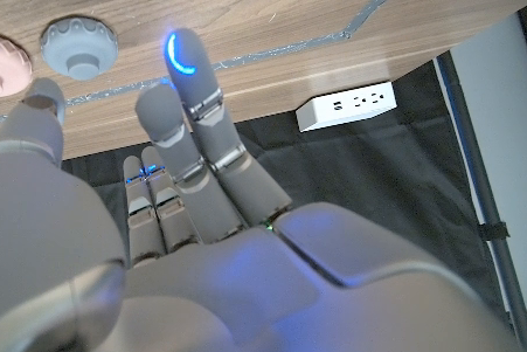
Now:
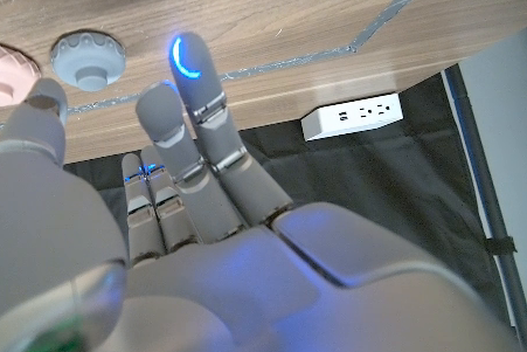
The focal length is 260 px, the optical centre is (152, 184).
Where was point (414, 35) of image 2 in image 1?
[407, 20]
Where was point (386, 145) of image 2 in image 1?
[380, 134]
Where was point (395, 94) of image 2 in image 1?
[389, 82]
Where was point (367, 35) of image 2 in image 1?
[361, 20]
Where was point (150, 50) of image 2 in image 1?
[142, 38]
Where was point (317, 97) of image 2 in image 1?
[311, 87]
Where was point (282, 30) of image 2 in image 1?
[275, 15]
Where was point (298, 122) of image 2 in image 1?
[293, 113]
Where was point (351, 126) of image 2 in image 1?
[345, 116]
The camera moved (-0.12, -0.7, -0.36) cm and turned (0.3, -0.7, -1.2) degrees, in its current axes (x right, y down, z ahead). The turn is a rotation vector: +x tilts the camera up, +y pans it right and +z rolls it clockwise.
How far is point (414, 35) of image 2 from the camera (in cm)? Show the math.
Match in image 1: (407, 20)
Lens distortion: small, but non-square pixels can throw off triangulation
Depth ~ 27.7 cm
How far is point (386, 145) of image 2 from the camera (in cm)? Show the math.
Match in image 1: (380, 134)
Lens distortion: small
With the camera's turn undone = (380, 134) rotated by (-0.3, 0.7, 1.2) degrees = (386, 140)
Parallax in y = 140 - 145 = -5 px, too small to triangulate
Depth ~ 51.2 cm
